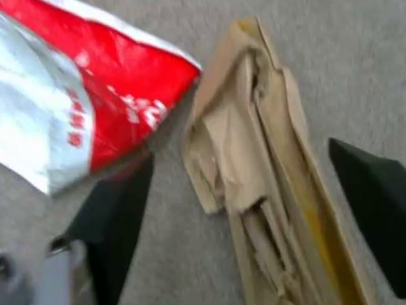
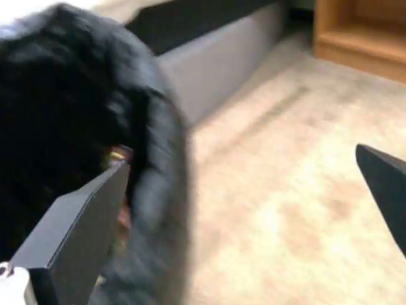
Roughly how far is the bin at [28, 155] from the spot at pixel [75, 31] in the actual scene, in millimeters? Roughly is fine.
About 119 mm.
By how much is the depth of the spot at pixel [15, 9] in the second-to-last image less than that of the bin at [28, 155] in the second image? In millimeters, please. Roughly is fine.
112 mm.
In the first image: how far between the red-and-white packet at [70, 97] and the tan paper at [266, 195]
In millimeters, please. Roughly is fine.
About 112 mm.
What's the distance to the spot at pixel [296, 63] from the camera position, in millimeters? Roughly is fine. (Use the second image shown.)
About 1078 mm.
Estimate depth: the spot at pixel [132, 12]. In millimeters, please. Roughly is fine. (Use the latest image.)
About 628 mm.
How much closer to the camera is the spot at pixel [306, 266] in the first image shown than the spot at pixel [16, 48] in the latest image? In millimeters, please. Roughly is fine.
152 mm.
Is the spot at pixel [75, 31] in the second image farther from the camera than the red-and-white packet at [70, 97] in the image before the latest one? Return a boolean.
True
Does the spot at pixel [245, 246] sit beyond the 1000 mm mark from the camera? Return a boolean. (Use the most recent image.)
False
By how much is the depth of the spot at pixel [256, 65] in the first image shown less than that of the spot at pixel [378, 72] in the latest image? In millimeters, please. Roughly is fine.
800 mm.
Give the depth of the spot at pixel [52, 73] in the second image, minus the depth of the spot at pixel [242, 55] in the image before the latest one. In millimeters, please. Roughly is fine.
163 mm.
